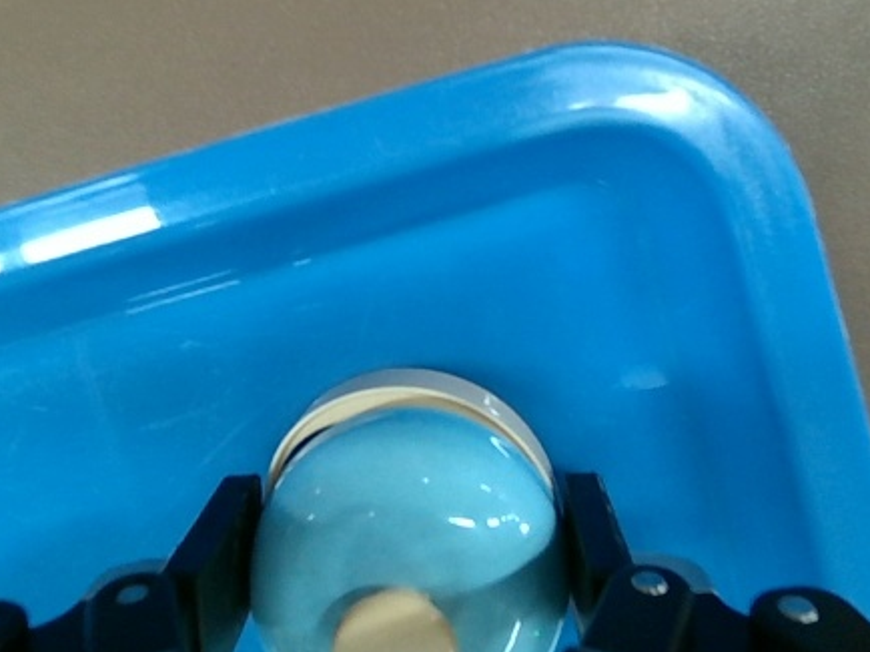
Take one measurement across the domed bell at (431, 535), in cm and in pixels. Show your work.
Real size ≈ 5.2 cm
Opposite edges: (257, 535), (560, 535)
Size in pixels = 560 − 257 = 303 px
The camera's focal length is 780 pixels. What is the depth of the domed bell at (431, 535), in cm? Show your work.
Distance from the camera = focal length × real size ÷ size in pixels = 780 × 5.2 ÷ 303 = 13.4 cm
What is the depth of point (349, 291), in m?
0.16
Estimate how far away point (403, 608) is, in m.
0.12
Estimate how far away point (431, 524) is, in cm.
12.6
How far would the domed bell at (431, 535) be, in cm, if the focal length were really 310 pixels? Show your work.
Distance from the camera = focal length × real size ÷ size in pixels = 310 × 5.2 ÷ 303 = 5.3 cm
